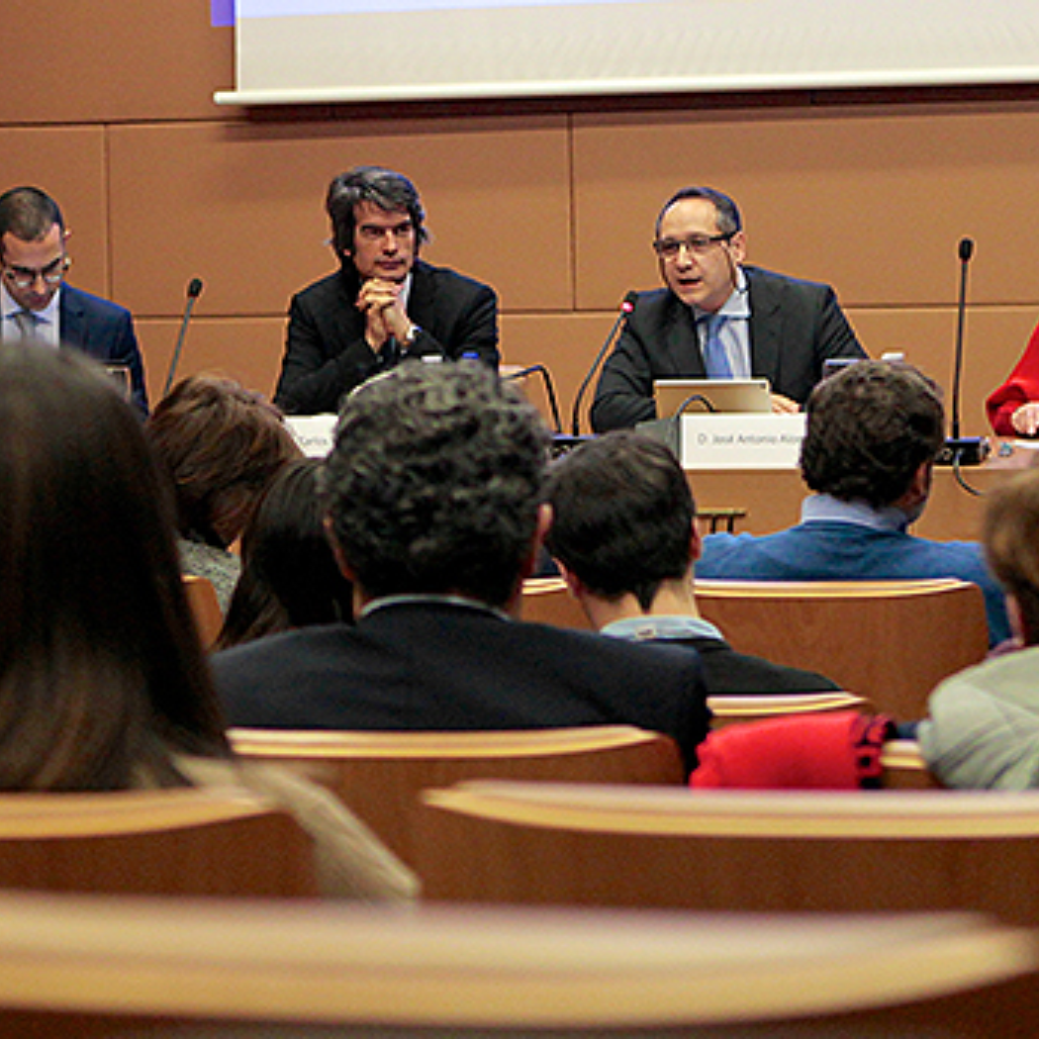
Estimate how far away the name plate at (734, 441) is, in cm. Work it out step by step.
Opposite edges: (679, 441), (801, 441)
True size ≈ 27.3 cm
Size in pixels = 801 - 679 = 122 px
Focal length ≈ 2210 px
Depth = focal length * true size / size in pixels = 2210 * 27.3 / 122 = 494.5 cm
